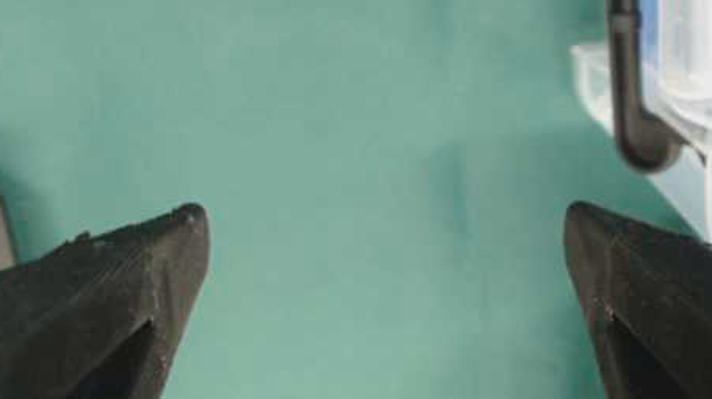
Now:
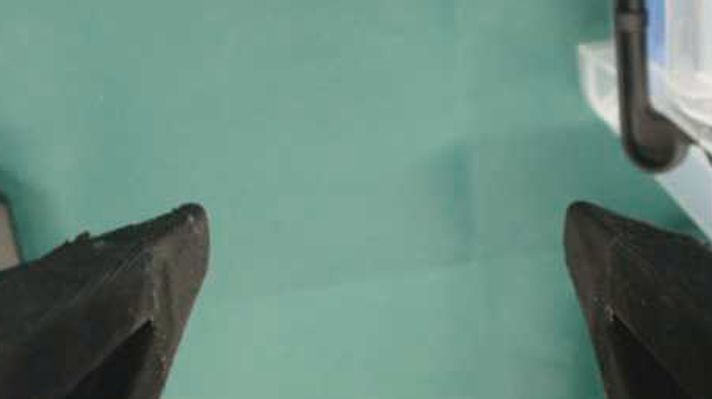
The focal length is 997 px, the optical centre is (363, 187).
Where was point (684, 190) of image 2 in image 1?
[677, 190]
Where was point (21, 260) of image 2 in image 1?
[18, 260]
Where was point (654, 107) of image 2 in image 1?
[647, 107]
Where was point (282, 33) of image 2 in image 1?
[277, 34]
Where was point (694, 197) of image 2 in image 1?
[686, 198]
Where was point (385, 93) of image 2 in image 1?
[380, 93]
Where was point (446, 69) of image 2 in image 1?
[441, 70]
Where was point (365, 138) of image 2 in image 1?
[360, 138]
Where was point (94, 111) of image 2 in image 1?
[90, 111]
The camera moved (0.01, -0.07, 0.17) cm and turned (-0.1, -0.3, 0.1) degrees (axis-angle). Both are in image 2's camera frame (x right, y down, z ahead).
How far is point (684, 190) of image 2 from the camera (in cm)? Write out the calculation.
Same point in image 1: (677, 190)
Lens distortion: small
Corrected for the turn = (677, 190) rotated by (0.1, 0.3, -0.1) degrees = (683, 188)
Parallax in y = 188 - 190 = -2 px, too small to triangulate
Estimated depth: about 30.3 cm
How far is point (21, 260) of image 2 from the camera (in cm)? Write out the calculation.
Same point in image 1: (18, 260)
Lens distortion: small
Corrected for the turn = (18, 260) rotated by (0.1, 0.3, -0.1) degrees = (24, 259)
Parallax in x = 24 - 21 = 3 px, too small to triangulate
Estimated depth: about 39.7 cm
